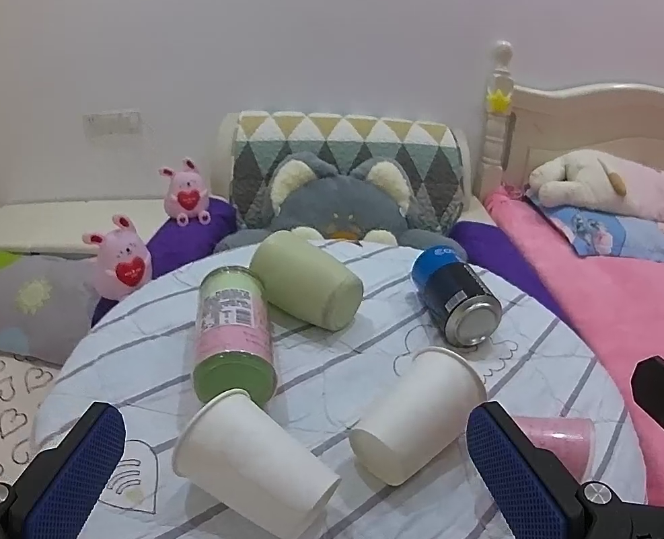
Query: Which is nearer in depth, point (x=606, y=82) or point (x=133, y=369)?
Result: Point (x=133, y=369)
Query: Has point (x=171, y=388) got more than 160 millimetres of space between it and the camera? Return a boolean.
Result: True
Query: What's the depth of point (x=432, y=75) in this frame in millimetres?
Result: ~1176 millimetres
